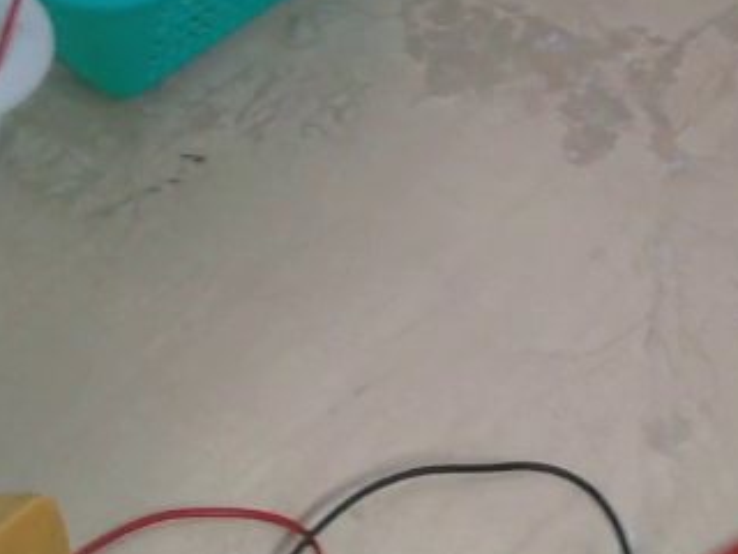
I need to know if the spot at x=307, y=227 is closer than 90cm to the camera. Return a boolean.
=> true
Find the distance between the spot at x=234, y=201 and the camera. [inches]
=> It's roughly 16.9in from the lens.
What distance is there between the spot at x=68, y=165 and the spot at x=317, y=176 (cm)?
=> Somewhere around 11.6cm.
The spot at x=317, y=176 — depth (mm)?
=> Close to 442mm.
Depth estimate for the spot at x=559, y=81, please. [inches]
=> The camera is 19.7in from the spot at x=559, y=81.
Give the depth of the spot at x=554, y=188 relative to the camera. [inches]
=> I'd estimate 18.2in.
